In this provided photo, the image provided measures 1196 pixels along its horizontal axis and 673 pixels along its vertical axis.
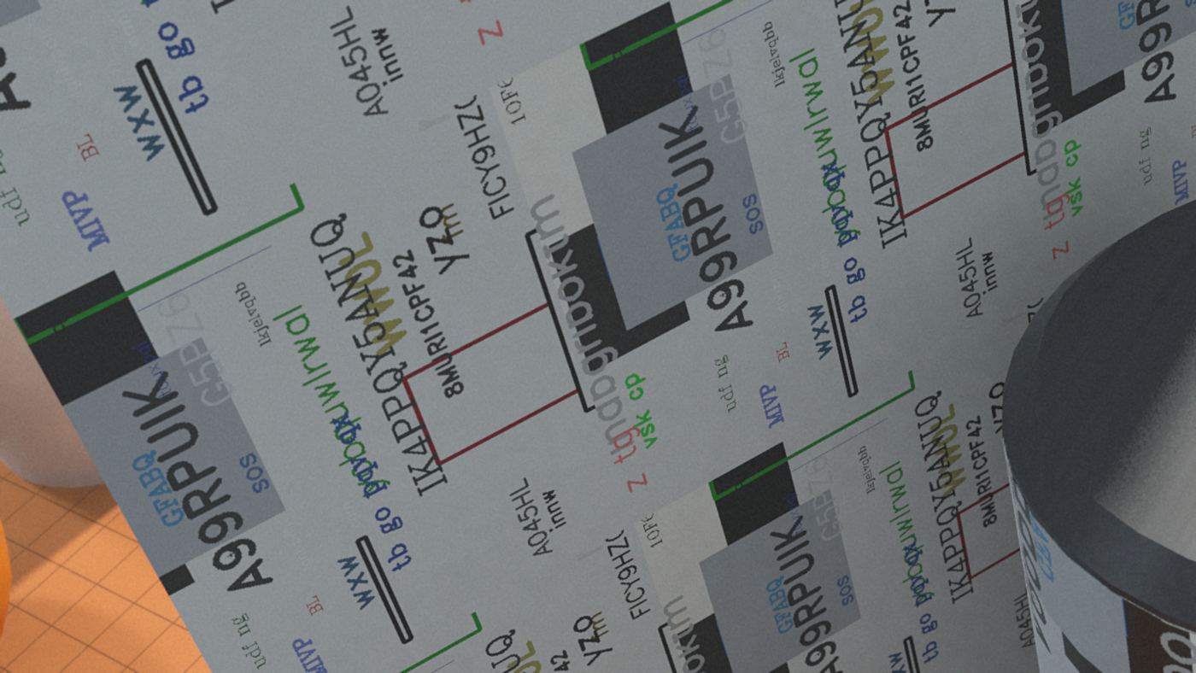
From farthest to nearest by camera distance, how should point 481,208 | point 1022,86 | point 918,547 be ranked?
point 918,547 > point 1022,86 > point 481,208

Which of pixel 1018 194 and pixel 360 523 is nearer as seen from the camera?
pixel 360 523

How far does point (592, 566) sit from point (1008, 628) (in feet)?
0.241

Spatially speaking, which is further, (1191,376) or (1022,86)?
(1022,86)

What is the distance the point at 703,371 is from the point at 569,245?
1.05 inches

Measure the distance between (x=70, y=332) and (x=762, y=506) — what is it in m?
0.091

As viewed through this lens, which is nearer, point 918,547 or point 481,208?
point 481,208

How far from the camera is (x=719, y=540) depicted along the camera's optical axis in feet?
0.764

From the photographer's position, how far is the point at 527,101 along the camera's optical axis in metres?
0.191

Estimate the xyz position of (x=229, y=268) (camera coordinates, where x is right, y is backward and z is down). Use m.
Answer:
(-0.036, -0.184, -0.007)

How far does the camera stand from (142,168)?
0.576 ft

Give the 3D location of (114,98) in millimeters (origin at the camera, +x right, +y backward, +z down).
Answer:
(-44, -171, -22)

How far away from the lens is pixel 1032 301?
238mm

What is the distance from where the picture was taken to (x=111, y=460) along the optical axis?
0.189 metres

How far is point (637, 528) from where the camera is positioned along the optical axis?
0.740ft

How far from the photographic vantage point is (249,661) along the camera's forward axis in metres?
0.209

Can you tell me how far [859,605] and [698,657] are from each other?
0.024m

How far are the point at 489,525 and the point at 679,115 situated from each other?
0.052m

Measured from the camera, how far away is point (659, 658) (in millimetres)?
238

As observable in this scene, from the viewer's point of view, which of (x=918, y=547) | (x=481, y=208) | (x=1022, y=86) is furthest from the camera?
(x=918, y=547)

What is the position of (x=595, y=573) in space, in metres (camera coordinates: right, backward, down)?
(0.000, -0.226, 0.028)

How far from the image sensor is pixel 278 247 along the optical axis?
18.6cm

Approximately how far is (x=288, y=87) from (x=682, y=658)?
0.320 feet
